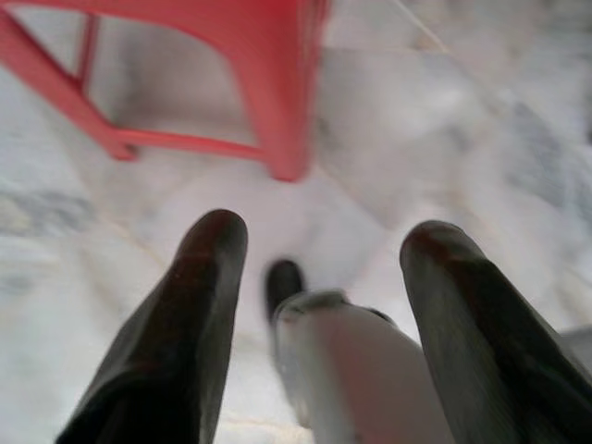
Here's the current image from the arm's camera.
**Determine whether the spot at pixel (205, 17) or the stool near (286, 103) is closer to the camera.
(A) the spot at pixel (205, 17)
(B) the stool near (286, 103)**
A

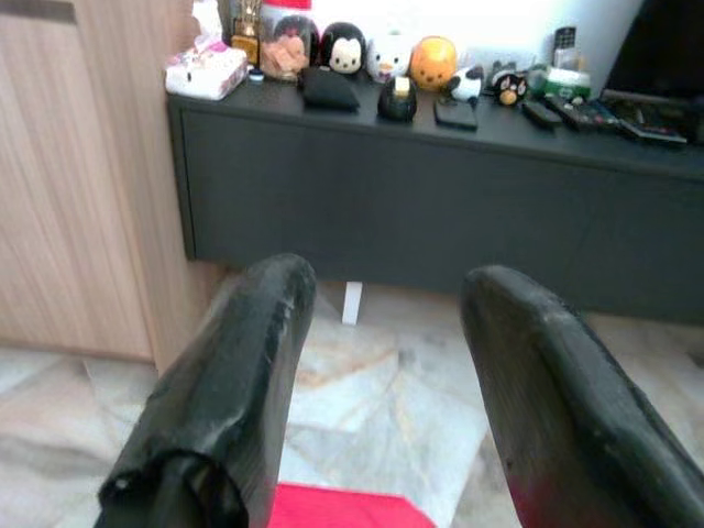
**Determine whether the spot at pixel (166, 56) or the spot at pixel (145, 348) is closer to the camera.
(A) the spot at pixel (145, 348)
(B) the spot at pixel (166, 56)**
B

